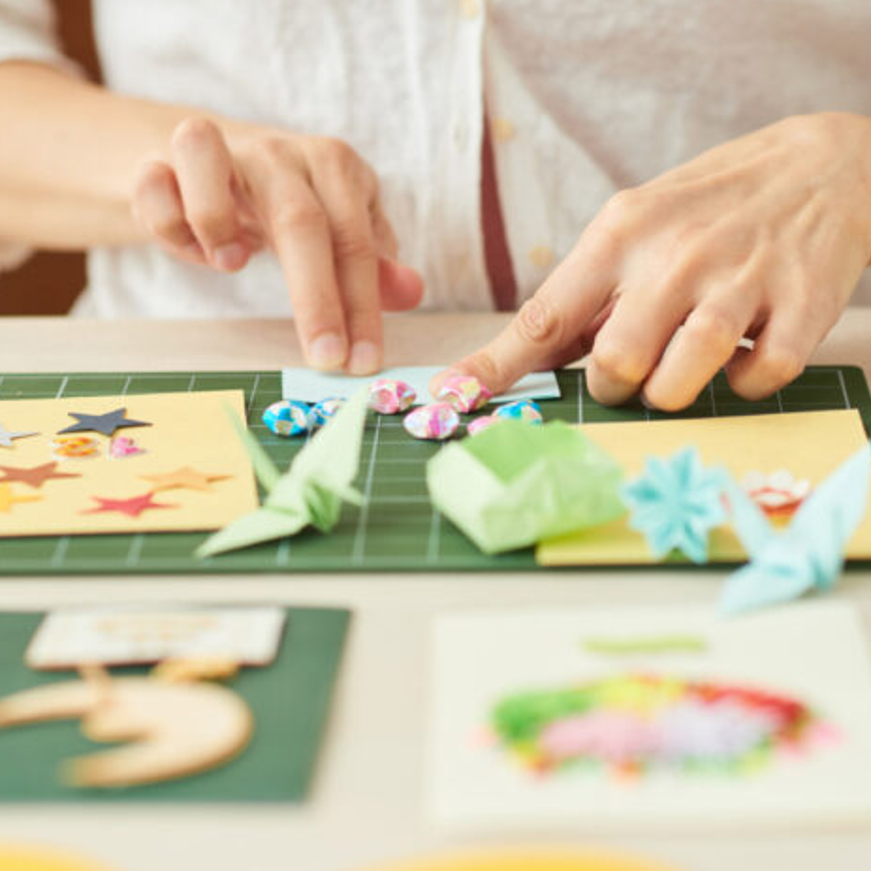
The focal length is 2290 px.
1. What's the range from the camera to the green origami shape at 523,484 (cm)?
81.2 centimetres
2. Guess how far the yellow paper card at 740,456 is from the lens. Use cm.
88.8 centimetres
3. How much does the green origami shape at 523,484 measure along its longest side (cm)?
6.8 centimetres
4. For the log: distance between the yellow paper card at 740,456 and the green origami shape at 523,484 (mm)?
116 millimetres
